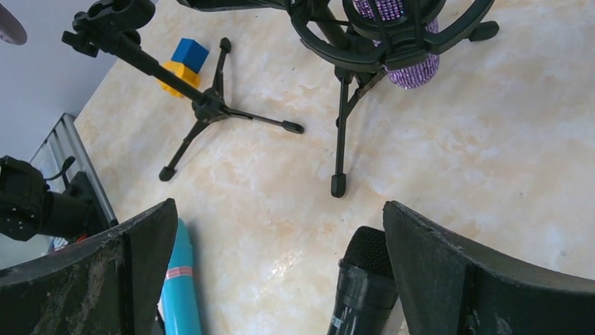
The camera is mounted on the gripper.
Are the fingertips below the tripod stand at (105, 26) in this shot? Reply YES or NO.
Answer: YES
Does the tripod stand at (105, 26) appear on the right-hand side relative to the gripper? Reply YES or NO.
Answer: NO
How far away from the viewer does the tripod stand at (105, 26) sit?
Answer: 28.2 cm
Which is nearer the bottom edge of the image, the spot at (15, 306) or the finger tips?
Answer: the spot at (15, 306)
